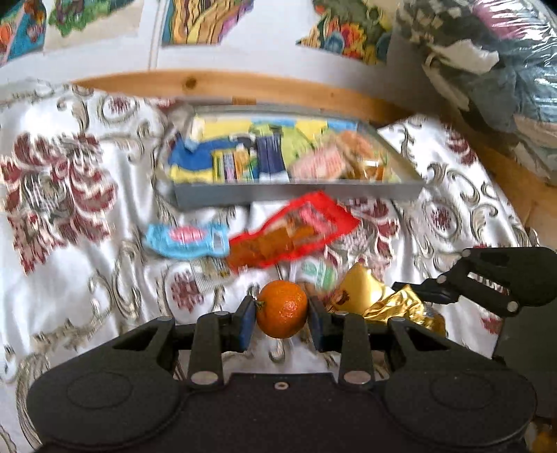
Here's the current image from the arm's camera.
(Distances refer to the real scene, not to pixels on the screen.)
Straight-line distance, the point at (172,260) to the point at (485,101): 0.563 metres.
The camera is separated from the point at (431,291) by 0.163 metres.
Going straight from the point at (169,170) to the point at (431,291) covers 0.292 metres.
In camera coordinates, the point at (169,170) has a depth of 0.280 metres.
